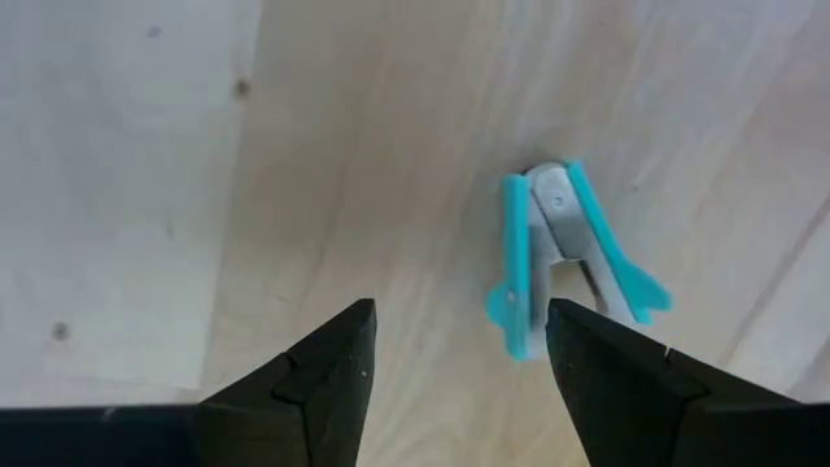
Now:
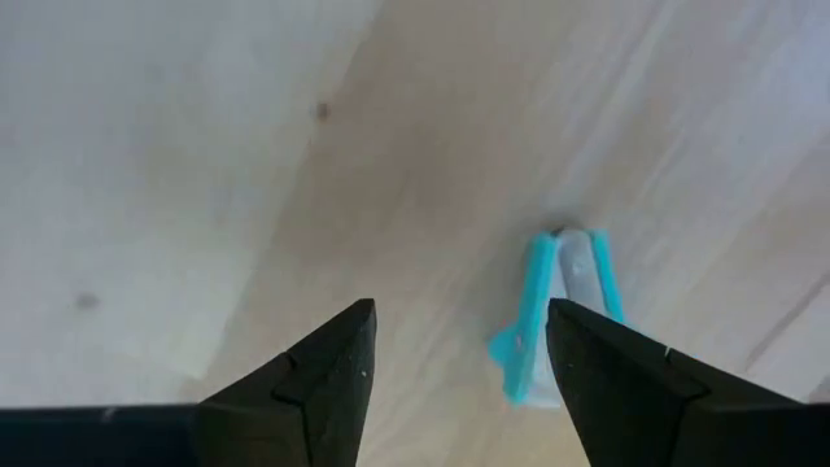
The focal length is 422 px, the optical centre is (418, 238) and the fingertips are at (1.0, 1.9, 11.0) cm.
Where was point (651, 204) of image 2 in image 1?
[628, 119]
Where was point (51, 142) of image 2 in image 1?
out of view
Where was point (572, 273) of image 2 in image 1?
[552, 210]
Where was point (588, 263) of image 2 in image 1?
[567, 197]
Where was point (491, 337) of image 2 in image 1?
[486, 297]
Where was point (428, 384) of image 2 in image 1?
[428, 357]
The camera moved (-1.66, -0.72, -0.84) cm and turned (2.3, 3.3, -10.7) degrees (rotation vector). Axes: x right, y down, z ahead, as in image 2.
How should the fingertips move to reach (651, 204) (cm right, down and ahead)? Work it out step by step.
In image 1: (628, 119)
Lens distortion: small
Without the rotation = (628, 119) rotated by (-2.3, -3.3, 10.7) degrees = (613, 177)
Disparity in x = 613 - 651 = -38 px
Pixels from centre = 613 - 418 = 195 px
Depth = (focal length * move right - pixels from centre * move ahead) / disparity = (422 * (-1.66) - 195 * (-0.84)) / (-38) = (-700.52 - (-163.8)) / (-38) = -536.72 / (-38) = 14.1 cm
Right of the camera = (x - centre x) * depth / focal length = (651 - 418) * 14.1 / 422 = 7.8 cm
Down from the camera = (y - centre y) * depth / focal length = (204 - 238) * 14.1 / 422 = -1.1 cm
Offset = (right, down, depth) - fingertips = (7.8, -1.1, 14.1) - (1.0, 1.9, 11.0) = (6.8, -3.0, 3.1) cm
Would the fingertips close on that exact spot? no
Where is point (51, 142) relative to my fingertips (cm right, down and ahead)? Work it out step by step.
In image 1: out of view, so can't triangulate
Depth by eye ~ 10.2 cm
Right of the camera ~ -9.0 cm
Down from the camera ~ -2.4 cm
Offset = (right, down, depth) - fingertips = (-9.0, -2.4, 10.2) - (1.0, 1.9, 11.0) = (-10.0, -4.3, -0.8) cm
Would the fingertips close on that exact spot? no
